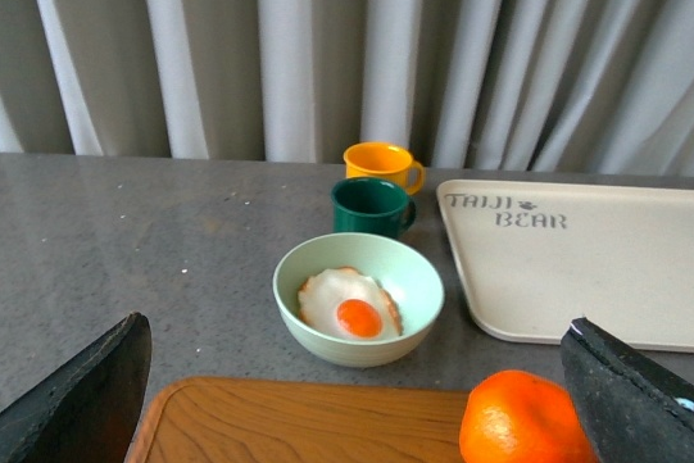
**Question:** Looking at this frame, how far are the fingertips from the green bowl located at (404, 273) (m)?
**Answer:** 0.347 metres

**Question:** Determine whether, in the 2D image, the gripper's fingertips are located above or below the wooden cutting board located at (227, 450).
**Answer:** above

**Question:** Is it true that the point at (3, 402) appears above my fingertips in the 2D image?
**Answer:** no

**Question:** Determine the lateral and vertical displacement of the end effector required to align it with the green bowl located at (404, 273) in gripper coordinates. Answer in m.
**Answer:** 0.077 metres right; 0.188 metres down

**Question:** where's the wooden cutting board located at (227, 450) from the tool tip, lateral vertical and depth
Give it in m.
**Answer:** 0.058 metres left; 0.216 metres down; 0.130 metres forward

